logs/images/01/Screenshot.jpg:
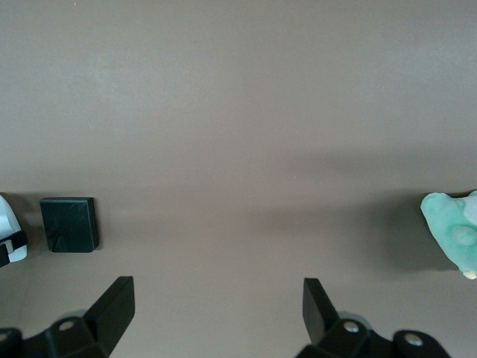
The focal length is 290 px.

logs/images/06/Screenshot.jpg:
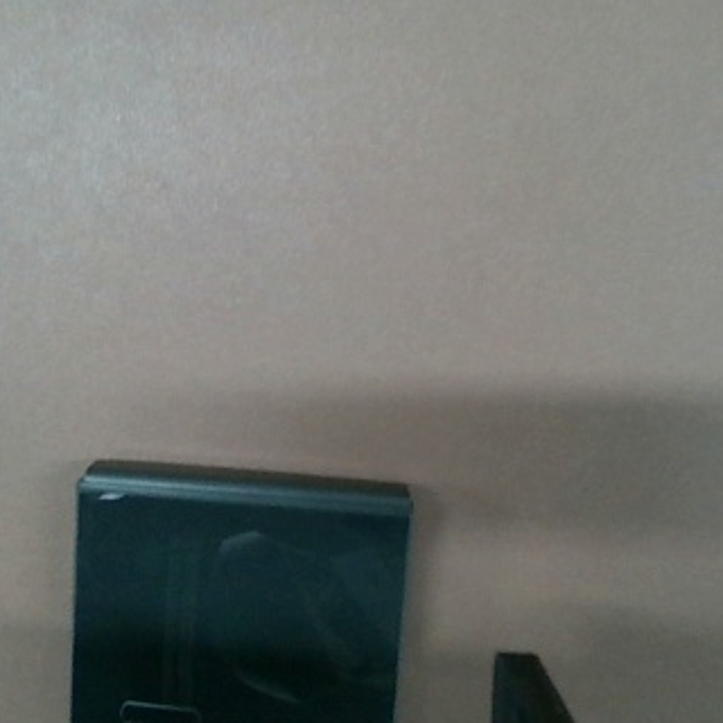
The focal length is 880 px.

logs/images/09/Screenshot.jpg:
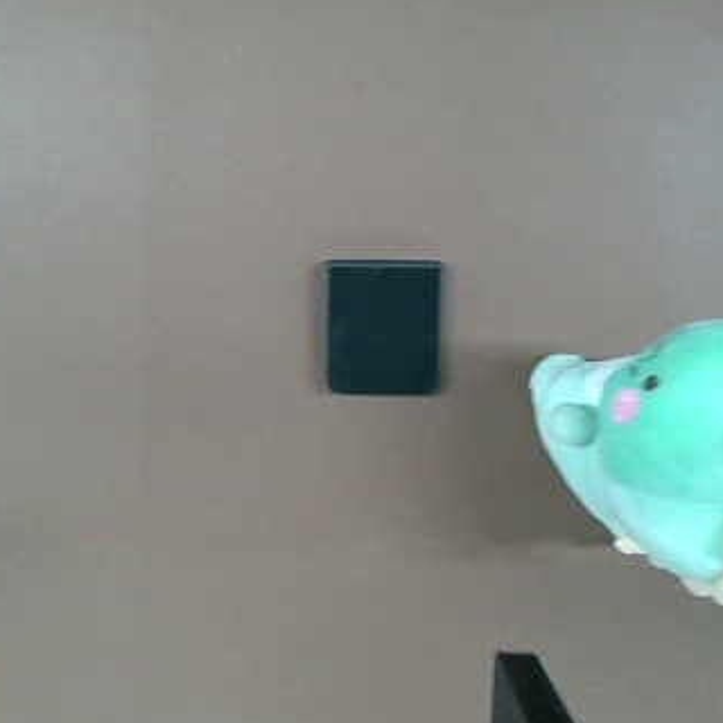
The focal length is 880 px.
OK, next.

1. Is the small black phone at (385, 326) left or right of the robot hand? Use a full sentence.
Relative to the gripper, the small black phone at (385, 326) is on the right.
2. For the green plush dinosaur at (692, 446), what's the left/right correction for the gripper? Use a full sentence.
I need to move sideways to line up with the green plush dinosaur at (692, 446), and the move is 19 cm to the right.
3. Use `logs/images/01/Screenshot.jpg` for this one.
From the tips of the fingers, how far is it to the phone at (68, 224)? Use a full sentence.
The straight-line distance between the gripper tips and the phone at (68, 224) is 36 cm.
